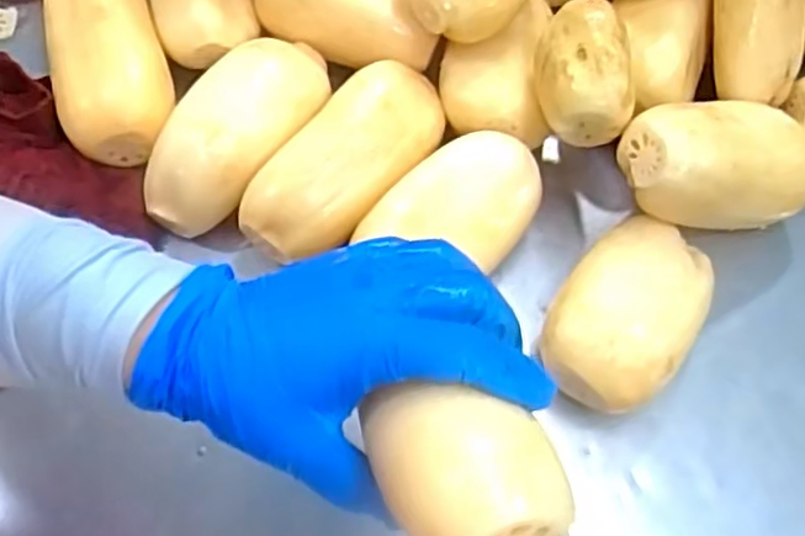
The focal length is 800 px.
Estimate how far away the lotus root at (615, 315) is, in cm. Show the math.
Endpoints: (681, 232), (566, 396)
True size: about 12.1 cm
Apparent size = sqrt((681 - 566)^2 + (396 - 232)^2) = 200 px
Depth = focal length * true size / apparent size = 800 * 12.1 / 200 = 48.4 cm
